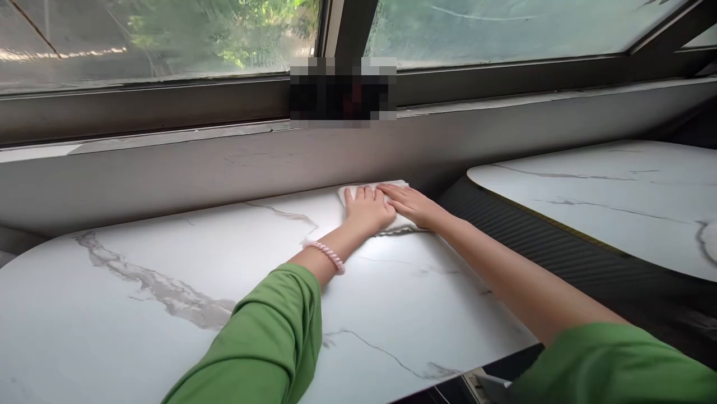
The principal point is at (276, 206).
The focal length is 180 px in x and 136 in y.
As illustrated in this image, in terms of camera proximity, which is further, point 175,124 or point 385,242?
point 175,124

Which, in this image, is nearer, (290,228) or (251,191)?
(290,228)

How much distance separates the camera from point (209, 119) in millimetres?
357

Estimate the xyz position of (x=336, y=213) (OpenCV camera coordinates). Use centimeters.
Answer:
(12.6, 2.1, 37.8)

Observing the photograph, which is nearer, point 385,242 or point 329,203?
point 385,242

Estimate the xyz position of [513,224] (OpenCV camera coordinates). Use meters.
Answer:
(0.552, 0.057, 0.417)

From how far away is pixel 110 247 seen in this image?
1.111 ft

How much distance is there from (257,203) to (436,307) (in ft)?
1.211

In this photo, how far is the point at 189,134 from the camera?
29.9 cm

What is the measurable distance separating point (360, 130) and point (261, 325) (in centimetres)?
40.9

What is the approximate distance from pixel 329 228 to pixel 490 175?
488 millimetres

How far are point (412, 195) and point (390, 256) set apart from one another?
18.1 cm

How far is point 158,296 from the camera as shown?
0.863 feet

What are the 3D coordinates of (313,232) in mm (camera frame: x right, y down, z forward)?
(69, 67, 342)

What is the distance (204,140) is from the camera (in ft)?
0.942

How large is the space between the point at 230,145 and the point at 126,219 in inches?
12.05

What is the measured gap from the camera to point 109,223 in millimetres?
378

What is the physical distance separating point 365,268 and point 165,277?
31.7 centimetres

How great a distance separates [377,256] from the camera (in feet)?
0.961

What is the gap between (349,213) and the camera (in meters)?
0.341

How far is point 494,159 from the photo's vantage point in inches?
18.59
